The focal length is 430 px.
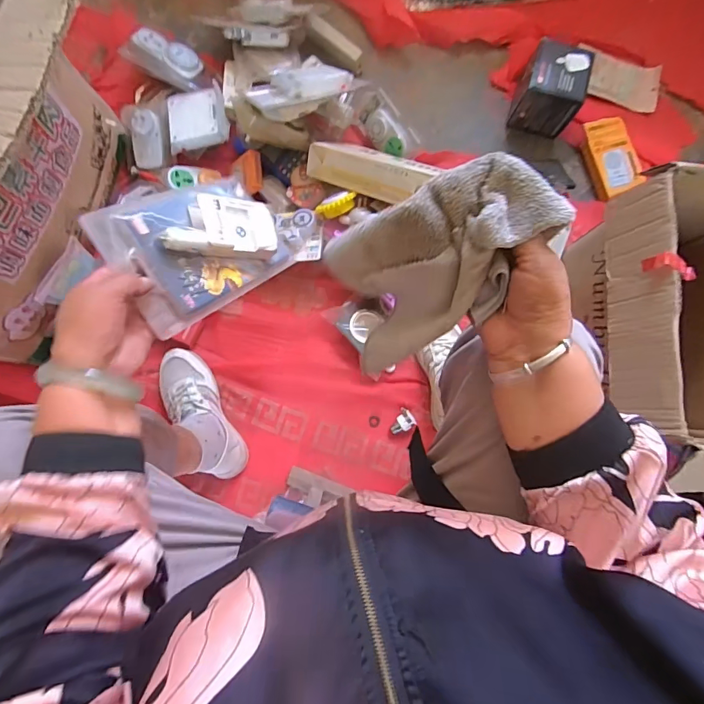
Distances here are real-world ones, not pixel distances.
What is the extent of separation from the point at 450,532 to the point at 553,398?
121 millimetres

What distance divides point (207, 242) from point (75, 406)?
0.191 metres

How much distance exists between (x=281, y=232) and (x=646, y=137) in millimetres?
842

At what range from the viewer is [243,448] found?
30.17 inches

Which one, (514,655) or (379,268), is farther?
(379,268)

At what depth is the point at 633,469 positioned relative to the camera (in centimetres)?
29.4

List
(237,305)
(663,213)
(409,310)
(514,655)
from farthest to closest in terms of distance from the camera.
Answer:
(237,305), (663,213), (409,310), (514,655)

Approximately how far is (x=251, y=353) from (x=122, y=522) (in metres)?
0.521

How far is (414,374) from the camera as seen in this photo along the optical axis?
2.673ft

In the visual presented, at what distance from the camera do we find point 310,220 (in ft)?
2.504

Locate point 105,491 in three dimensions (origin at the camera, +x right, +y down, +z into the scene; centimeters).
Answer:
(-17.2, 9.8, 30.1)

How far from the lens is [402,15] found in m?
0.899

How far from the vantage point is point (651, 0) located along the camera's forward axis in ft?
3.307

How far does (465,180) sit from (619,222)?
0.455m

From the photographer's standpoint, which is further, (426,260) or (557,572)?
(426,260)

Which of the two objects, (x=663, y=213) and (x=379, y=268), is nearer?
(x=379, y=268)

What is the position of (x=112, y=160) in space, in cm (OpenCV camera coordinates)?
(-43.3, -34.6, 77.8)

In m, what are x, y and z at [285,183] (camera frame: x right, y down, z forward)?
(-0.129, -0.329, 0.839)

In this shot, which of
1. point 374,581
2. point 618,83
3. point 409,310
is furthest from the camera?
point 618,83

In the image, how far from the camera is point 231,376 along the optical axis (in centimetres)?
80.4

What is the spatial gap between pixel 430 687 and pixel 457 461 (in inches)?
9.20

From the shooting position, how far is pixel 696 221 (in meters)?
0.768

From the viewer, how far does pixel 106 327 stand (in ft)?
1.121
